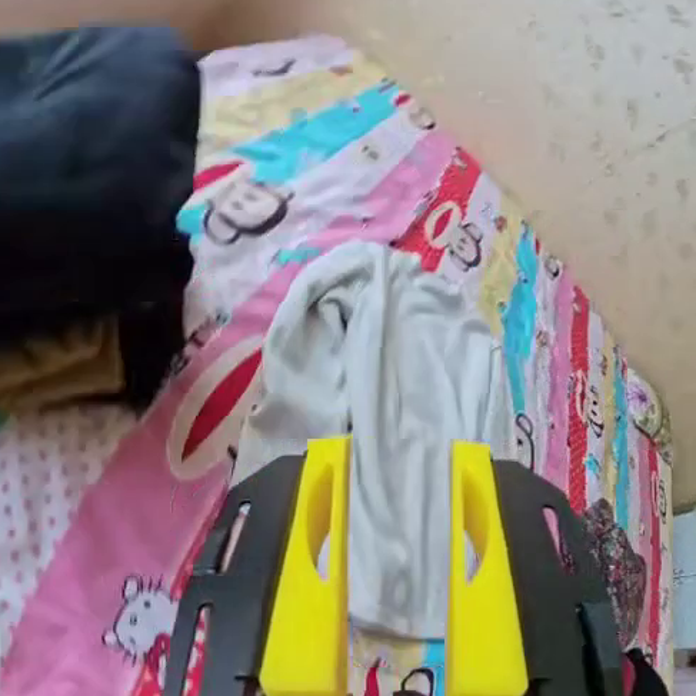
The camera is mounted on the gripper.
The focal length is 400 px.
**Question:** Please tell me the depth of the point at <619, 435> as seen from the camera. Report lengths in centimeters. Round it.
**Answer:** ~132 centimeters

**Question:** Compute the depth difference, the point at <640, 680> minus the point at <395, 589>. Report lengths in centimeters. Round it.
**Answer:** ~12 centimeters

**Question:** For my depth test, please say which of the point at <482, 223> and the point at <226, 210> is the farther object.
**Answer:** The point at <482, 223>

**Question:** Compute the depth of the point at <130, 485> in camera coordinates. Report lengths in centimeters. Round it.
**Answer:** ~41 centimeters

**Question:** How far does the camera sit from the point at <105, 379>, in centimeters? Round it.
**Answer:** ~40 centimeters

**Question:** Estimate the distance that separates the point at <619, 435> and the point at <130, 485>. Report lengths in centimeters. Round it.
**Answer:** ~160 centimeters

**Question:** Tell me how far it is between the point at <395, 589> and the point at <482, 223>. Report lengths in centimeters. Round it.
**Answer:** ~113 centimeters

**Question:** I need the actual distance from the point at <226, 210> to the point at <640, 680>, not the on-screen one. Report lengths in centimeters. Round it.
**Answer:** ~150 centimeters

